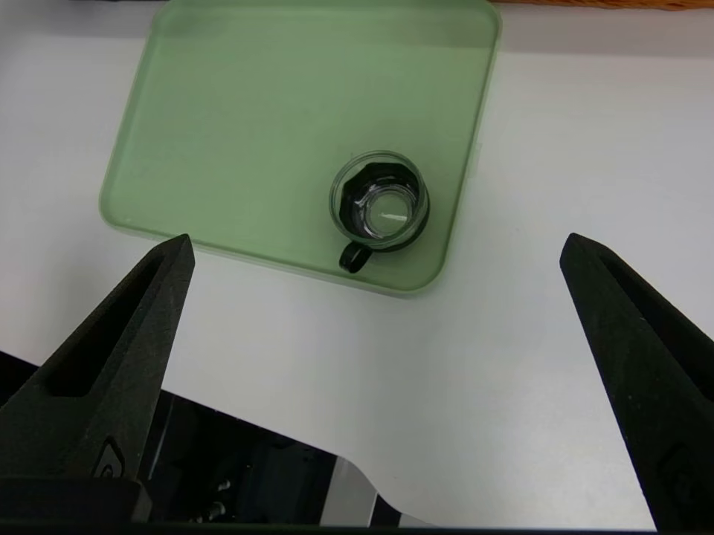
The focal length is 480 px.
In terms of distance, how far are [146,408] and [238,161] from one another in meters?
0.421

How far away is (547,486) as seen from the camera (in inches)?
13.95

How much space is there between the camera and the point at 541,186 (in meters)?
0.393

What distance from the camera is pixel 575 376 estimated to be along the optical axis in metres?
0.362

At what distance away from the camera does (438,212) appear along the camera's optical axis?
41.1 centimetres

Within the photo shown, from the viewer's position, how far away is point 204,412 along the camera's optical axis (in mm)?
546

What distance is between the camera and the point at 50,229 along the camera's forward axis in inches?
21.36

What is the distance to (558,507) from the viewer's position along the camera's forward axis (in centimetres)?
35.0

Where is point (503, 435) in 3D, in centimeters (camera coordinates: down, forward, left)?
(12.7, 36.9, -11.0)

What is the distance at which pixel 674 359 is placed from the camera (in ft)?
0.285

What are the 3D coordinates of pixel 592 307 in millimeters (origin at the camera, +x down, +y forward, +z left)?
(9, 107, -51)

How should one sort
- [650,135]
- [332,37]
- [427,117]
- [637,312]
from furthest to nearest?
[332,37] > [427,117] > [650,135] > [637,312]

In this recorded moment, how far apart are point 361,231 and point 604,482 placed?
0.256 m

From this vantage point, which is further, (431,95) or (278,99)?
(278,99)

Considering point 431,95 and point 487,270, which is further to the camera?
point 431,95

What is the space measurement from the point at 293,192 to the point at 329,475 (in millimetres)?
295

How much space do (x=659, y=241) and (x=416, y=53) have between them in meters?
0.256

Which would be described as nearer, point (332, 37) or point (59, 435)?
point (59, 435)

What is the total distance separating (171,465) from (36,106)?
475 millimetres

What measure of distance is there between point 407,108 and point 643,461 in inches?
15.41

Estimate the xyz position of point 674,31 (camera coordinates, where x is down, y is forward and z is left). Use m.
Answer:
(-0.184, 0.386, -0.246)

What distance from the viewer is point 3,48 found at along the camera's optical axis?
62.5 cm

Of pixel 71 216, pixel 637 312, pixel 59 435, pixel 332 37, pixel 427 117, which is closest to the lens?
pixel 59 435
